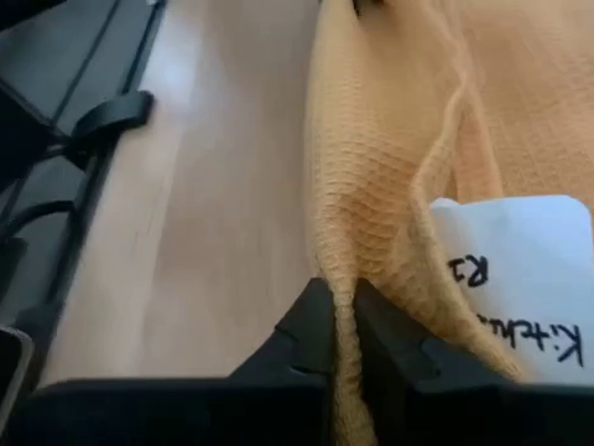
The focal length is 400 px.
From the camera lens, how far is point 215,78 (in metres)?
0.219

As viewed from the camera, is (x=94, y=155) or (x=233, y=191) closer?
(x=233, y=191)

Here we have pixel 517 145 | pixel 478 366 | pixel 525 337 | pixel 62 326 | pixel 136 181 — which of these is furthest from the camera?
pixel 136 181

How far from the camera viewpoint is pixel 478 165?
129mm

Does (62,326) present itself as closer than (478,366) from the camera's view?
No

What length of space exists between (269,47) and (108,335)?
16.2 centimetres

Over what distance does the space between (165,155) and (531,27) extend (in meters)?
0.166

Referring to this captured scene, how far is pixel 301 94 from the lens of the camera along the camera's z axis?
18.4cm

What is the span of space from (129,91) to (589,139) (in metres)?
0.236

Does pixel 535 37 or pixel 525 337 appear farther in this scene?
pixel 535 37

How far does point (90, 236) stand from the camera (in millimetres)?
183

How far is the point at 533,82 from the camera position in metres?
0.140

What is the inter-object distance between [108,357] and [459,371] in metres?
0.125

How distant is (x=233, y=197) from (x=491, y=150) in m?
0.097

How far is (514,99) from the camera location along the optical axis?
0.458ft

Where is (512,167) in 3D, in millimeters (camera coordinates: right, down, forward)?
(68, -17, 125)

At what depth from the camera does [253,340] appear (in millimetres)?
125

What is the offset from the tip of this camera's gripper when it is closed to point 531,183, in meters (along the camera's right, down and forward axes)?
(0.058, -0.031, 0.011)

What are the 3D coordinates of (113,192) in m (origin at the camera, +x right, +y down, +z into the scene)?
(-0.089, -0.015, 0.195)

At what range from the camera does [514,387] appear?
0.035m

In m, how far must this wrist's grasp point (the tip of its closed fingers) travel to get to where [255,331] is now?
0.035

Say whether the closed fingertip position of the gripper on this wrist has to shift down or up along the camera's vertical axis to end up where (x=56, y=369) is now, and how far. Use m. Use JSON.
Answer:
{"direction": "down", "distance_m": 0.034}

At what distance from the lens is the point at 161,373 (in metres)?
0.130

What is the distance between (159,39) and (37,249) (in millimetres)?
166

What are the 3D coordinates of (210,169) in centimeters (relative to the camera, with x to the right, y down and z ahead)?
(-3.8, -2.4, 17.8)

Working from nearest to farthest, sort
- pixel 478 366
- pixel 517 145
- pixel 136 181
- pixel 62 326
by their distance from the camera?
pixel 478 366 → pixel 517 145 → pixel 62 326 → pixel 136 181

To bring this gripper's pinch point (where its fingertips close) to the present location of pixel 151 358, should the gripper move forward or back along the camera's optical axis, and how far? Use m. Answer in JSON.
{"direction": "forward", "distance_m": 0.026}
